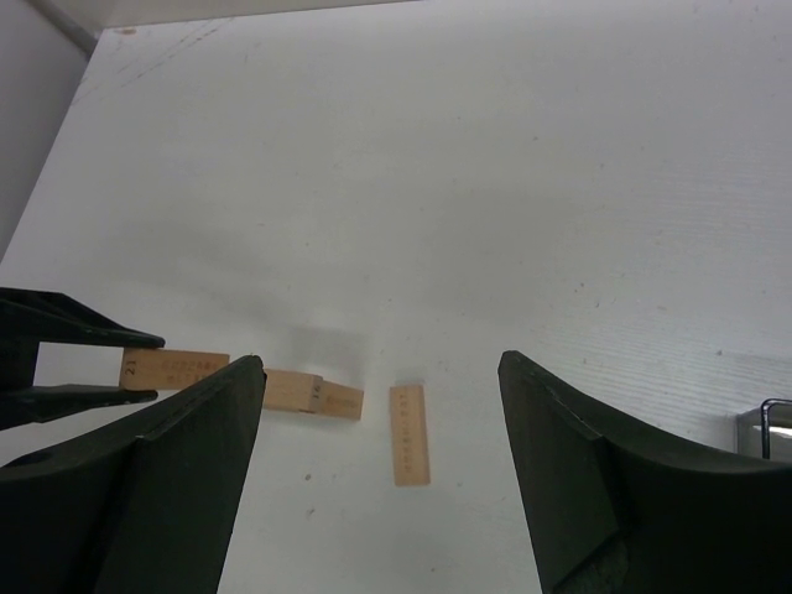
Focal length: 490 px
If the tower plank at (312, 394) were pushed sideways until it fit snugly against the held plank at (173, 368), which way would it travel in the photo, left or right?
Answer: Left
For 'the gripper does not have the held plank at (173, 368) on its ___ side' to be inaccurate in the camera view, which word goes in the blank, right or left?
Answer: Left
